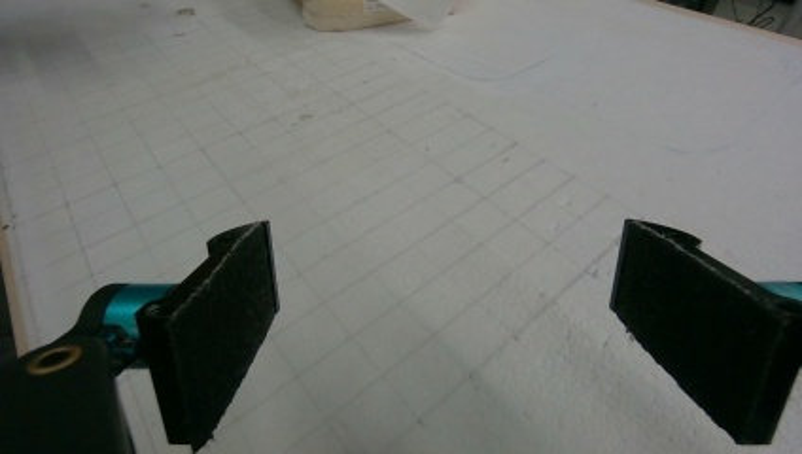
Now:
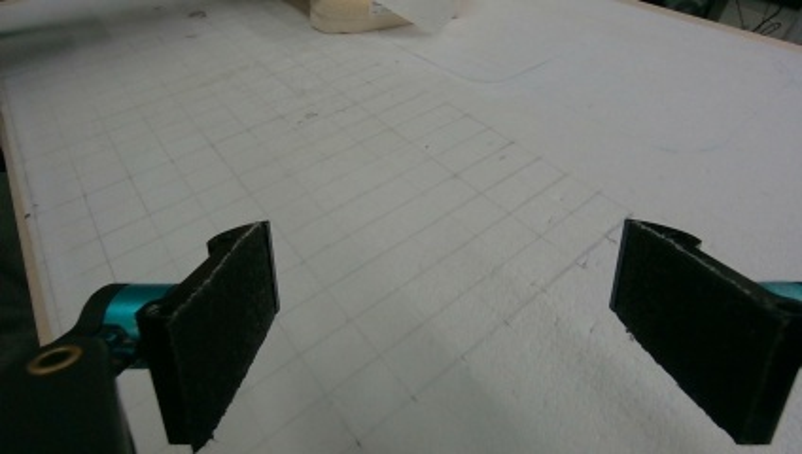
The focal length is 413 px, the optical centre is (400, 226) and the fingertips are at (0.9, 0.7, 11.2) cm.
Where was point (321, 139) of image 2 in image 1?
[317, 142]
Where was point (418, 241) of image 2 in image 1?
[421, 250]
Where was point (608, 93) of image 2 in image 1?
[611, 91]
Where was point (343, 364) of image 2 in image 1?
[344, 384]
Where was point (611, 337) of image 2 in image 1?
[625, 351]
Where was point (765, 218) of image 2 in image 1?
[777, 221]
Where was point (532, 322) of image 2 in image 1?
[543, 337]
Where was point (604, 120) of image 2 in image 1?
[609, 119]
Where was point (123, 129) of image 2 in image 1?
[109, 133]
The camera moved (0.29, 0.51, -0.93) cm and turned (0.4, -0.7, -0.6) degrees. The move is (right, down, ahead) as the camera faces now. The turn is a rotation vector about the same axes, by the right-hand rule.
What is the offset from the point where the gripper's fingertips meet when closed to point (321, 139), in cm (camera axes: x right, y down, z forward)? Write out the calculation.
Match in image 1: (317, 142)
Lens distortion: small
Corrected for the turn = (317, 142) rotated by (-0.4, 0.7, 0.6) degrees = (323, 144)
Parallax in y = 144 - 139 = 5 px, too small to triangulate
Depth by eye ≈ 25.1 cm
Right of the camera = (x - centre x) · depth / focal length = (321 - 400) · 25.1 / 413 = -4.8 cm
Down from the camera = (y - centre y) · depth / focal length = (139 - 226) · 25.1 / 413 = -5.3 cm
From the fingertips = (right, down, depth) - fingertips = (-4.8, -5.3, 25.1) - (0.9, 0.7, 11.2) = (-5.7, -6.0, 13.9) cm
Between the fingers? no
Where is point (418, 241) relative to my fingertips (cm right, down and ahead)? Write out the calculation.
Match in image 1: (421, 250)
Lens distortion: small
Corrected for the turn = (421, 250) rotated by (-0.4, 0.7, 0.6) degrees = (426, 253)
Parallax in y = 253 - 241 = 12 px
Pixels from centre = 253 - 226 = 27 px
Depth = (focal length · move down - pixels from centre · move ahead) / parallax = (413 · 0.51 - 27 · (-0.93)) / 12 = (210.63 - (-25.11)) / 12 = 235.74 / 12 = 19.6 cm
Right of the camera = (x - centre x) · depth / focal length = (418 - 400) · 19.6 / 413 = 0.9 cm
Down from the camera = (y - centre y) · depth / focal length = (241 - 226) · 19.6 / 413 = 0.7 cm
From the fingertips = (right, down, depth) - fingertips = (0.9, 0.7, 19.6) - (0.9, 0.7, 11.2) = (0.0, 0.0, 8.4) cm
Between the fingers? no
